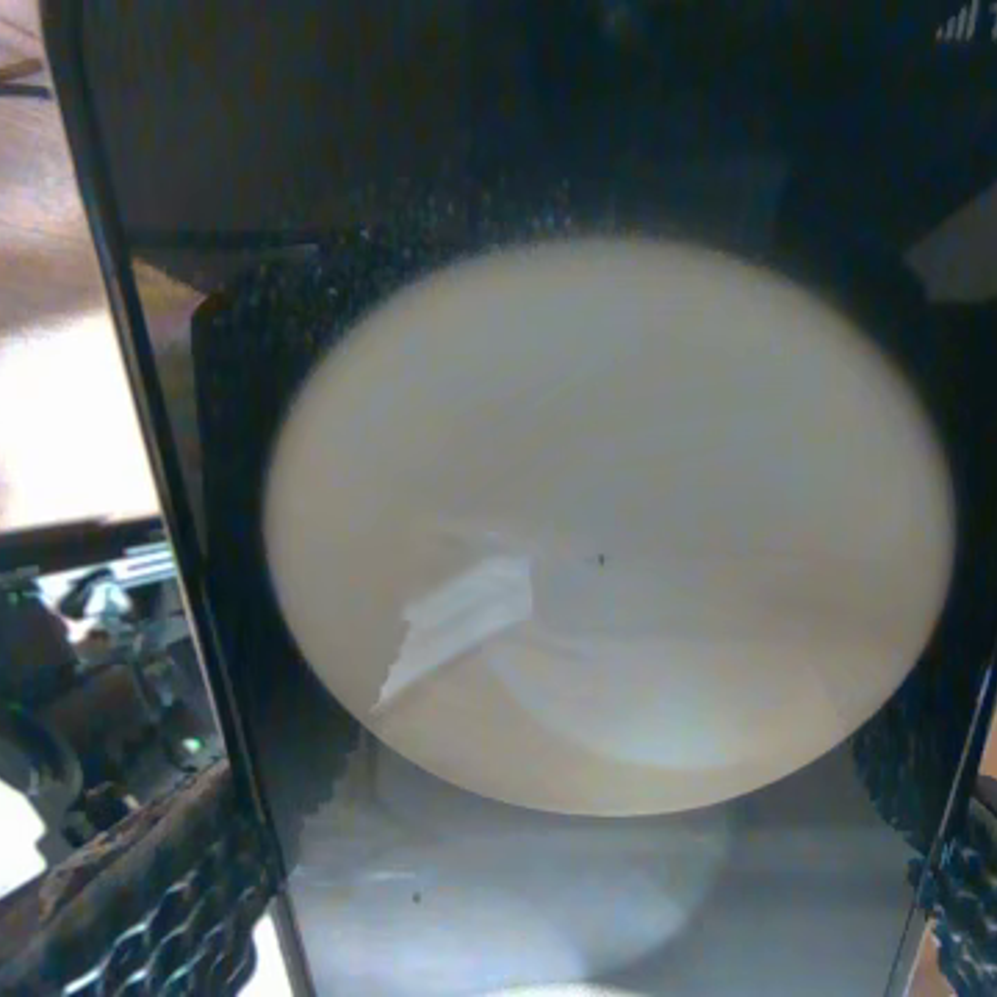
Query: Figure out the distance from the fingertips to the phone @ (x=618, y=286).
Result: roughly 2.2 in
